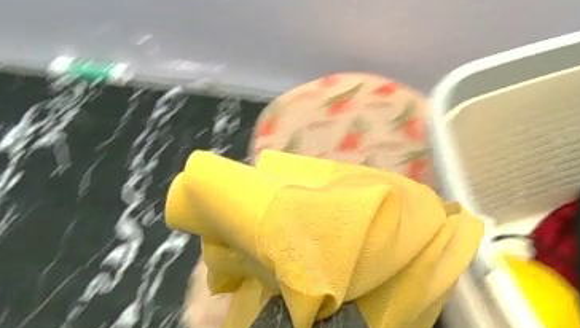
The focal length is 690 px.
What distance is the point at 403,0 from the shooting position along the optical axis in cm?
60.8

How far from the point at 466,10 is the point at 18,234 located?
1.422ft

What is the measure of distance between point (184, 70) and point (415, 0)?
9.87 inches

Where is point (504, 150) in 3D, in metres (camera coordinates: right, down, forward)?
(0.152, -0.010, 0.481)

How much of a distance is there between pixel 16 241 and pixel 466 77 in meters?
0.410

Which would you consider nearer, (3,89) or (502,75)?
(502,75)

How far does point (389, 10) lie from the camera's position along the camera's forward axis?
2.030 feet

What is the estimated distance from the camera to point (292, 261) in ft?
0.431

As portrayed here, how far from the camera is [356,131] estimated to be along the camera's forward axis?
58.5 cm

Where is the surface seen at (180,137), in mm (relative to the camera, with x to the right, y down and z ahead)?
(-102, -24, 673)

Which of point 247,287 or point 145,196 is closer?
point 247,287

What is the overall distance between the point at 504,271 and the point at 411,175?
0.225 meters

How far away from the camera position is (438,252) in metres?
0.153

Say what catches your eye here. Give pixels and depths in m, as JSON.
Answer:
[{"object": "bunched bra", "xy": [324, 228], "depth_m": 0.135}]

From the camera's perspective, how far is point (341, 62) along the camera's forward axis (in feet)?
2.222

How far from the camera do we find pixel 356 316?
0.405 feet

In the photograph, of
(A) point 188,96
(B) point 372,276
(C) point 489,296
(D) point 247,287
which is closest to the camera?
(B) point 372,276

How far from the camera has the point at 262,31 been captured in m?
0.675
